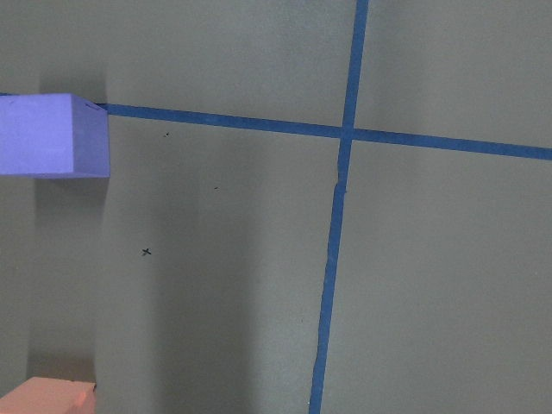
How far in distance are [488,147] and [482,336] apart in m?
0.166

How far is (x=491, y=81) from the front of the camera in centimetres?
34.5

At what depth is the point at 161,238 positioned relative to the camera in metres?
0.357

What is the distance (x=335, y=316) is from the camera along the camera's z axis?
1.160 feet

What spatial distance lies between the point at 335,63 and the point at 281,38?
0.053 meters

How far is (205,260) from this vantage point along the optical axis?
0.356 meters

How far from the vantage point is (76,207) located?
0.359 m

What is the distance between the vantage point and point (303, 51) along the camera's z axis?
0.350 meters

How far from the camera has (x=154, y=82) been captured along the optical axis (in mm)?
355

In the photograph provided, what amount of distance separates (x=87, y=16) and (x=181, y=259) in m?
0.232

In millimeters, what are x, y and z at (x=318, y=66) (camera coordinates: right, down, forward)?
(36, -122, 350)

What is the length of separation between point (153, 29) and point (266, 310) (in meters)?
0.268

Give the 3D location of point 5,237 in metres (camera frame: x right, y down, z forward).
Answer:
(-0.247, 0.029, 0.362)

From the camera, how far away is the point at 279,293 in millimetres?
355

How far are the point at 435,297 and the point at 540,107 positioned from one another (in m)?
0.188

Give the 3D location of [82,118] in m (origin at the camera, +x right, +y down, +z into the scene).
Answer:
(-0.153, -0.068, 0.312)

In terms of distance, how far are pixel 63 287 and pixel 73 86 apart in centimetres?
18.1

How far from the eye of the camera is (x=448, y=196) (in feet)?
1.143
